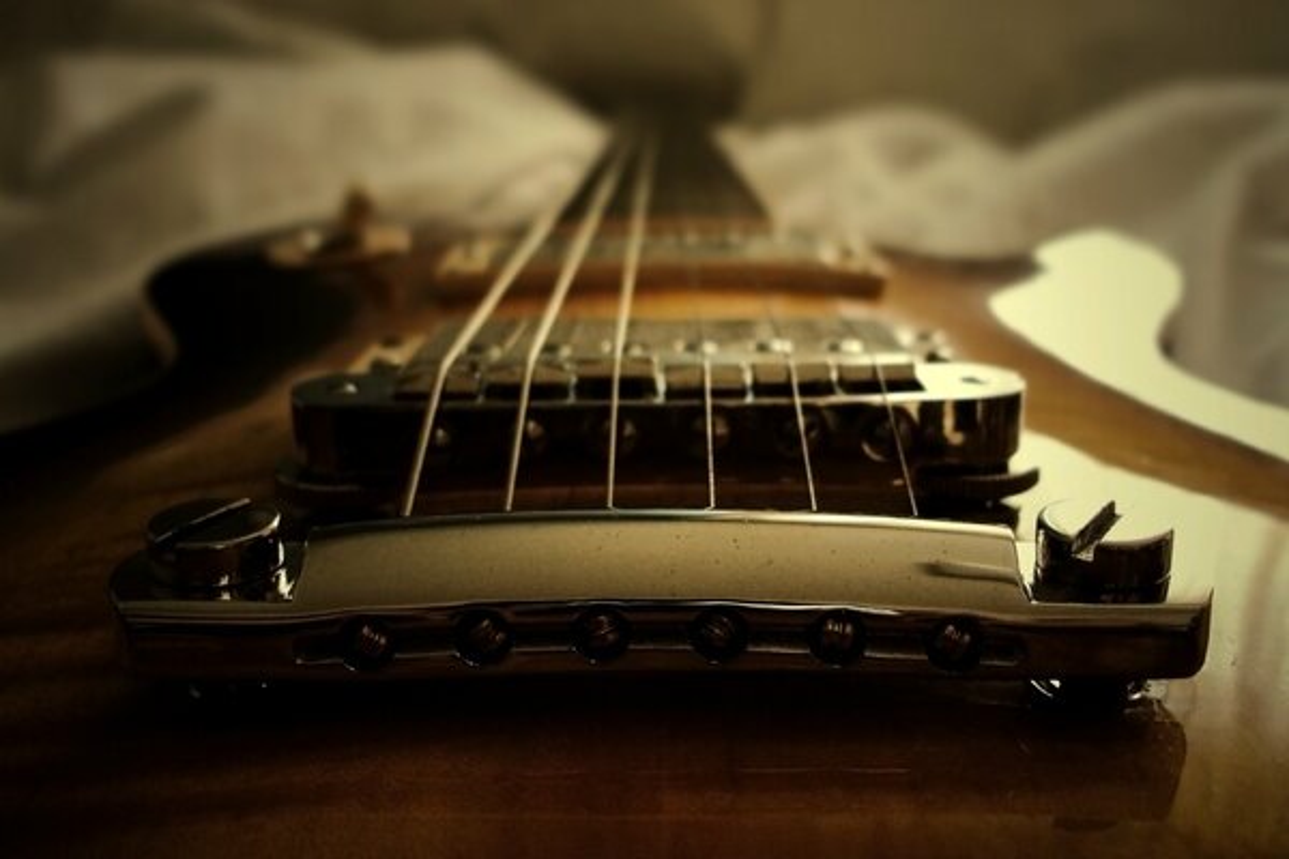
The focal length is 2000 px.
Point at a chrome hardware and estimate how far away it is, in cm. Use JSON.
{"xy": [654, 606], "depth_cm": 18.0}
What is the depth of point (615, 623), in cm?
18.1
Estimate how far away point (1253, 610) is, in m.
0.191
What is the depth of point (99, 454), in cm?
22.1
